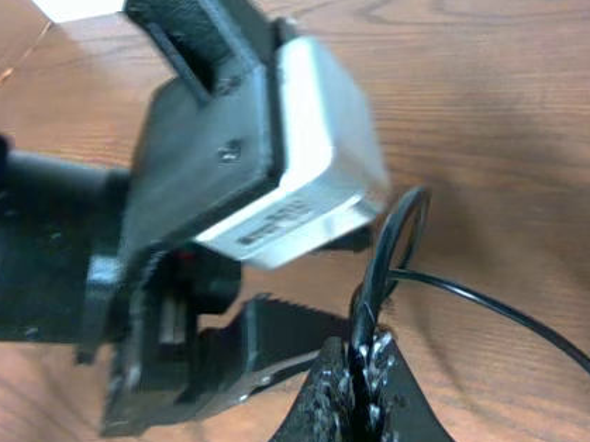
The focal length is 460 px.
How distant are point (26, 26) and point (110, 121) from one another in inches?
17.29

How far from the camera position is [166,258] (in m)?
0.14

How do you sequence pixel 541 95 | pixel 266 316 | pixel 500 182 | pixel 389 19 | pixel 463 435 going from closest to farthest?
pixel 266 316 < pixel 463 435 < pixel 500 182 < pixel 541 95 < pixel 389 19

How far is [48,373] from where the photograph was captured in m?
0.46

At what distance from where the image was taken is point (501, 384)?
27.9 cm

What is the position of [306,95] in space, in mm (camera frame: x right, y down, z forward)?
(3, -26, 96)

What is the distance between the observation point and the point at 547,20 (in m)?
0.41

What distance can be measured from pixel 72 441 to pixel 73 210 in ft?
1.15

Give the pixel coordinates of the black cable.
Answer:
(387, 254)

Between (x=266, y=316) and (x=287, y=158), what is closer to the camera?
(x=287, y=158)

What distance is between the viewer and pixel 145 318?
0.419 ft

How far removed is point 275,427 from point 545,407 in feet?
0.60

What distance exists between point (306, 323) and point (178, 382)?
4.3cm

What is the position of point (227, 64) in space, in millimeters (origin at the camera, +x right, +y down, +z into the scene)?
(-15, -37, 110)

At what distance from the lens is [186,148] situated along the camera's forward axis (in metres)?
0.12

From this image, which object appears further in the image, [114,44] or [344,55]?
[114,44]

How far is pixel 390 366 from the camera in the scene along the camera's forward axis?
0.08 meters

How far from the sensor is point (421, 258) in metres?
0.35
